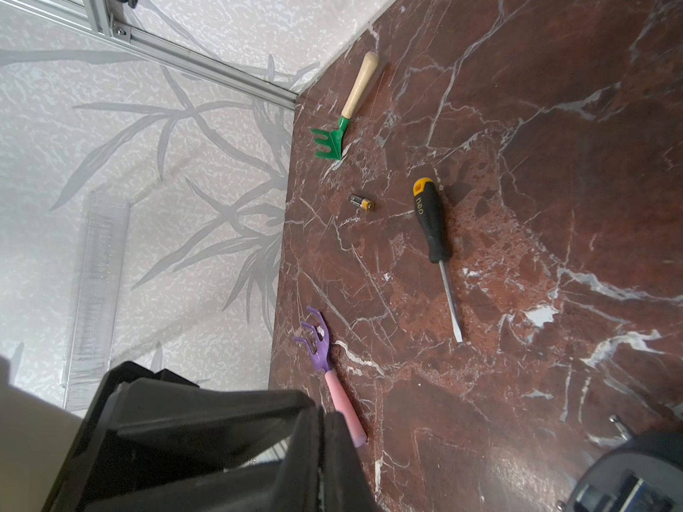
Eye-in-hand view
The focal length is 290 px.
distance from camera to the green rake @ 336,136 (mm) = 506
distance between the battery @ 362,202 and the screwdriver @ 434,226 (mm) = 135
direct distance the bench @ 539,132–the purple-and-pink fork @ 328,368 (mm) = 377
